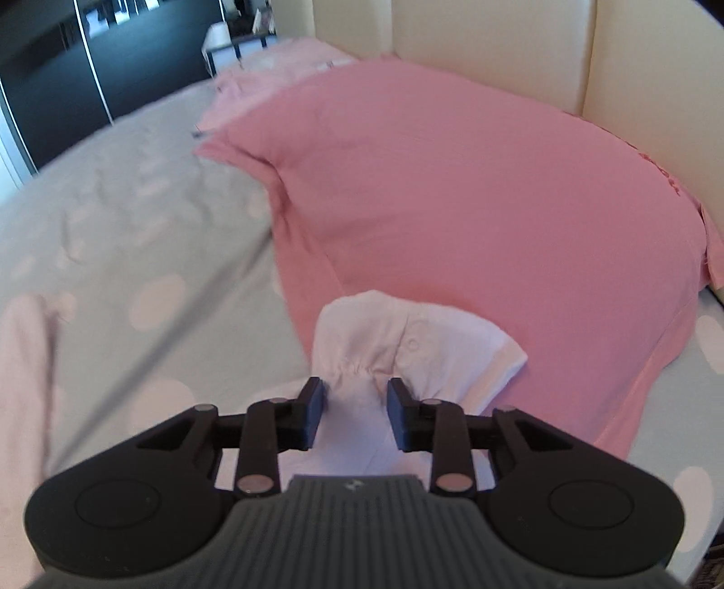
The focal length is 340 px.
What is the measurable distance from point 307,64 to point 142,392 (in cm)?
77.7

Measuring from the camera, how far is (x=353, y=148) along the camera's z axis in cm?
29.6

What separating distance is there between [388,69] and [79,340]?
0.493 m

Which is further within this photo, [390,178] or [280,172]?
[280,172]

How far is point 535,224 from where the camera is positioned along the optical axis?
201 mm

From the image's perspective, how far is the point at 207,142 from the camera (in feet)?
1.721

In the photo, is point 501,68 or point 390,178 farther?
point 501,68

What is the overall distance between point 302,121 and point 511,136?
0.251 m

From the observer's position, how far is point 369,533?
0.147 feet

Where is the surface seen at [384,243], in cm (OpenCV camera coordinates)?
(2.0, -4.5, 24.0)

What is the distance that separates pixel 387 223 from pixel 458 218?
5.2 cm

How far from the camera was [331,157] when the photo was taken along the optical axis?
0.310 m

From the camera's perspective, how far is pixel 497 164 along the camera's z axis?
0.231 meters

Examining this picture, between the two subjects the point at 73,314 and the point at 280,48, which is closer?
the point at 73,314

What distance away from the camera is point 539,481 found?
0.174 ft

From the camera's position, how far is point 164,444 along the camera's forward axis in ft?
0.234

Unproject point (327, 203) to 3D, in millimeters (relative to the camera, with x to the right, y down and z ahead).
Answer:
(-26, -90, 288)
